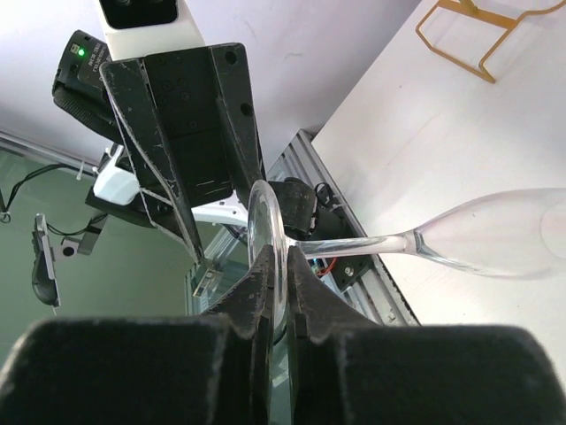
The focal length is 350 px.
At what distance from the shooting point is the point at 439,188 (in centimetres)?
45.9

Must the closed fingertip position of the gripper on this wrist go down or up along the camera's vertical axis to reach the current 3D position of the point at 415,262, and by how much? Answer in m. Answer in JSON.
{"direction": "down", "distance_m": 0.049}

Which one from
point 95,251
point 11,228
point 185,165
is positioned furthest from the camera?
point 95,251

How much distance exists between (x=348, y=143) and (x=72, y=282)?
877 millimetres

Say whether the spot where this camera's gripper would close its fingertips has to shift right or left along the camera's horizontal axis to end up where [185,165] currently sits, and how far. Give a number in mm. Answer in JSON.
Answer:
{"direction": "left", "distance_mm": 62}

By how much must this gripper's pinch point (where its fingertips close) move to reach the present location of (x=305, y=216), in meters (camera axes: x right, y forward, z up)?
(0.030, 0.345, 0.011)

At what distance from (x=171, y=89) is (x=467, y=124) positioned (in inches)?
15.89

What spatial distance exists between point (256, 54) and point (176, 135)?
530mm

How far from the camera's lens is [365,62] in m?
0.730

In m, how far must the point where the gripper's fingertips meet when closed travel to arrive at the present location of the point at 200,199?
0.103

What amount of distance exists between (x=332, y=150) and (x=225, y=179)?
47.2 cm

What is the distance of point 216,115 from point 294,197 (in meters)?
0.283

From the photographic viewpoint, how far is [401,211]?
498mm

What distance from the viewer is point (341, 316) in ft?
0.250

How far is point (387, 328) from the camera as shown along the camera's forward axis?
0.034 m

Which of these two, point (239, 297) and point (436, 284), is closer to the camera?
point (239, 297)

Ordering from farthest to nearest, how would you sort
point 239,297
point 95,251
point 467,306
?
point 95,251
point 467,306
point 239,297

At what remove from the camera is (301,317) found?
0.075 m

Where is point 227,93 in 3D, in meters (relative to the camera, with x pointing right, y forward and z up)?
(-0.035, 0.207, 0.071)

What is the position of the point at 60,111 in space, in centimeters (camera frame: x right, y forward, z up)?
(-41.6, 63.2, 18.7)

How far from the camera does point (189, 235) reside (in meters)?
0.176

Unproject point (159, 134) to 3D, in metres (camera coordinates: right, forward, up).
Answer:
(-0.070, 0.191, 0.043)

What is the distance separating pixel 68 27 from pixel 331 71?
480 mm

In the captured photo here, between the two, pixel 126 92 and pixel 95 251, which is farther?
pixel 95 251

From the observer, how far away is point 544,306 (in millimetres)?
325

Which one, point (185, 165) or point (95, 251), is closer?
point (185, 165)

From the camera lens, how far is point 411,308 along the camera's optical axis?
0.434 m
